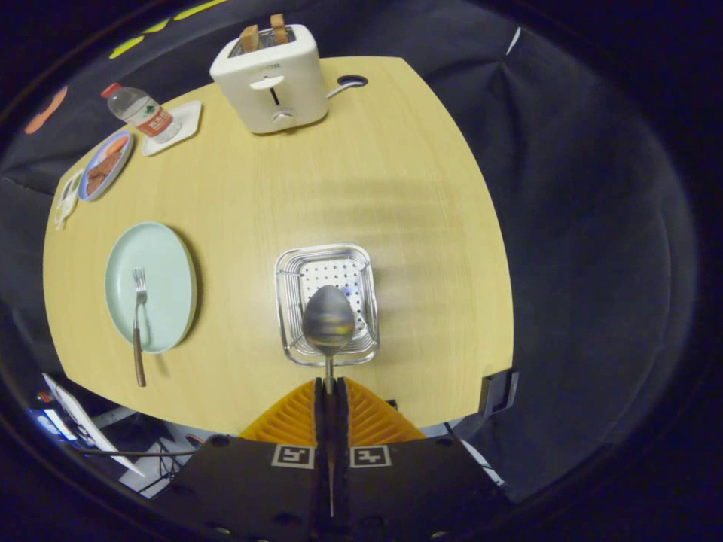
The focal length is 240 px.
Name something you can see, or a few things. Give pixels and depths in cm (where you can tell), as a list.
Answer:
- square wire cutlery holder (337, 273)
- wooden desk (374, 187): 30.0 cm

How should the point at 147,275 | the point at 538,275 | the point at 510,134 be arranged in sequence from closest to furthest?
the point at 147,275
the point at 538,275
the point at 510,134

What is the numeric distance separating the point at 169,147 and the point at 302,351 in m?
0.46

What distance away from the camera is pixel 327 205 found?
0.29 metres

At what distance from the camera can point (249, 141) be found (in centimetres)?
29.1

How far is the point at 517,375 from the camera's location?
0.28 m

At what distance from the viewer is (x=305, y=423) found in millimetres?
84

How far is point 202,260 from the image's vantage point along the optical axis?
10.76 inches

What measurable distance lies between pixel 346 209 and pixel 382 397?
11.25 inches

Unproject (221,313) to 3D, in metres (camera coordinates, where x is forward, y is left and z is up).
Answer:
(0.272, 0.180, -0.063)

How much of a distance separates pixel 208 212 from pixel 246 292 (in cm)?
14.2

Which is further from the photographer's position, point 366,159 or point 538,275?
point 538,275

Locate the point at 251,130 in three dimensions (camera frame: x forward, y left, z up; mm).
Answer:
(267, 152, 237)

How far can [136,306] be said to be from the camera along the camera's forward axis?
242mm

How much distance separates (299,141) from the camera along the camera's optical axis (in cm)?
29.7

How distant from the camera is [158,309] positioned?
0.25 metres

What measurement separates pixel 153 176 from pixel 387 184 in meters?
0.40

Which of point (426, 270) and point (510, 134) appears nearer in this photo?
point (426, 270)
